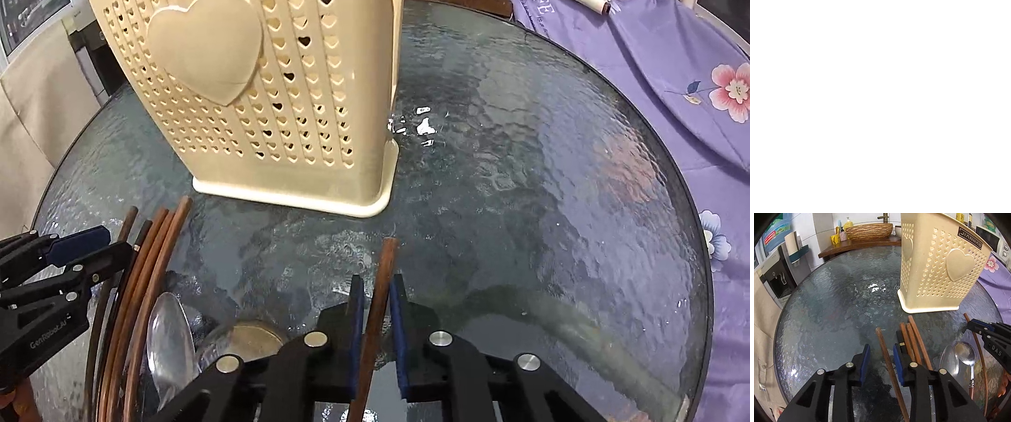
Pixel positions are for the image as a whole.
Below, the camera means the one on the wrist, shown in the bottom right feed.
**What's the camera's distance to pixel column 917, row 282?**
11.2 cm

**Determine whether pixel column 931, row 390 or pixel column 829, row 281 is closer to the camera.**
pixel column 931, row 390

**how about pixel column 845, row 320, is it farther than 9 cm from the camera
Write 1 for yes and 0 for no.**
1

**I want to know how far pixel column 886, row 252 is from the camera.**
35.3 cm

